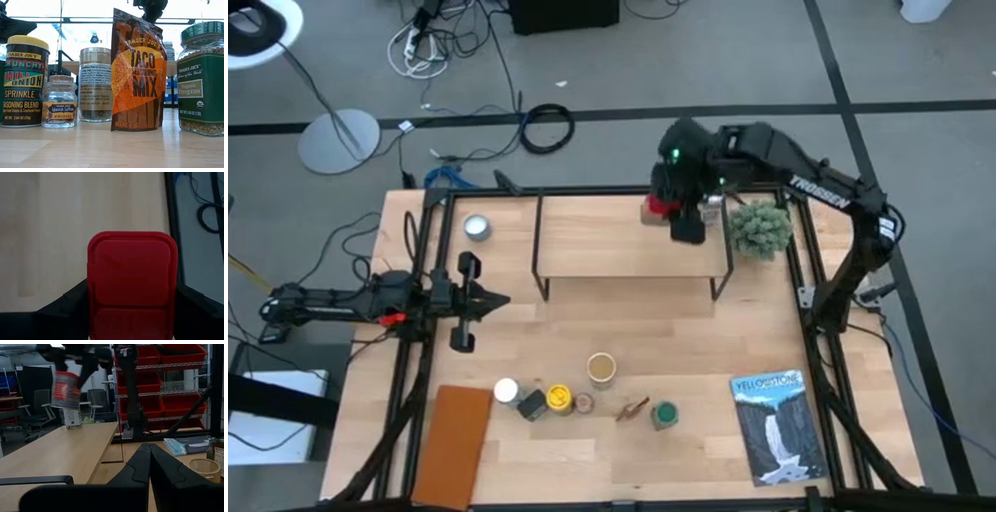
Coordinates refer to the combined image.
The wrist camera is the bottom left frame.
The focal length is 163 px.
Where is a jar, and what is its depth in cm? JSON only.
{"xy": [67, 388], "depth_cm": 37.6}
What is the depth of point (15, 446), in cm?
317.1
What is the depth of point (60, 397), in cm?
37.7
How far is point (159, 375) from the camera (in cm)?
216.8
